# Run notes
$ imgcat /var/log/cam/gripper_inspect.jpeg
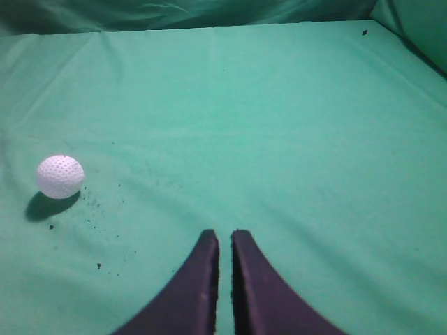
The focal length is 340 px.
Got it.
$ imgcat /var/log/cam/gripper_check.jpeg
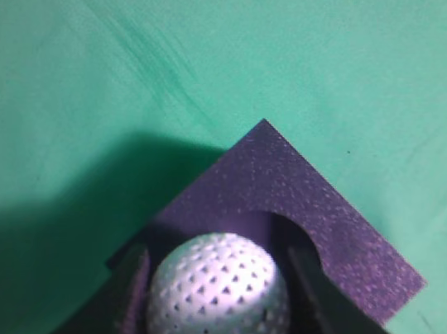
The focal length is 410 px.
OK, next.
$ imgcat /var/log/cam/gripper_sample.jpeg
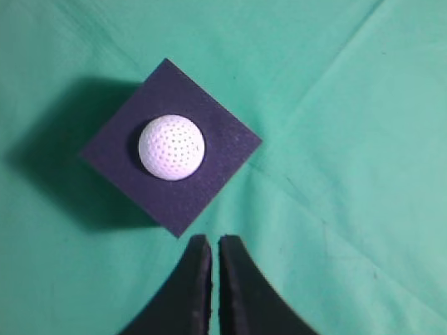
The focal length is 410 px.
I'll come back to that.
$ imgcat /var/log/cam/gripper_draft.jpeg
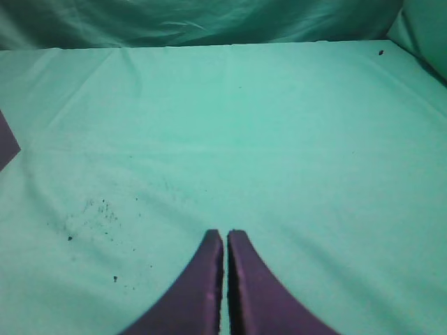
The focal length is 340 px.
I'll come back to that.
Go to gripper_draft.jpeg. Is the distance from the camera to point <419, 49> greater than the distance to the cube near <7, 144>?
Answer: Yes
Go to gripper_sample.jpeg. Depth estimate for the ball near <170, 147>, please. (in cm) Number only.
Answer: 23.8
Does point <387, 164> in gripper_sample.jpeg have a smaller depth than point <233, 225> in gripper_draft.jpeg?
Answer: No
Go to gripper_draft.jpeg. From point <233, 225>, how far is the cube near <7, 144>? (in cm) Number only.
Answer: 27.9
